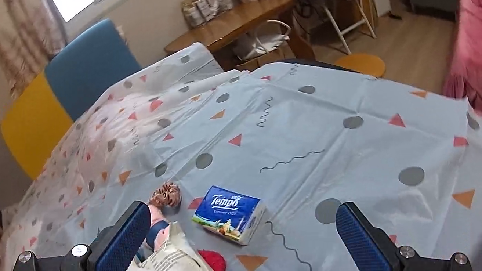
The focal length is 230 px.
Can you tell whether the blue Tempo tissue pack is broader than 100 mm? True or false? False.
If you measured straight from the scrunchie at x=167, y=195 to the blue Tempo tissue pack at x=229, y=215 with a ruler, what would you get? 103 mm.
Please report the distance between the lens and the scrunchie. 286 mm.
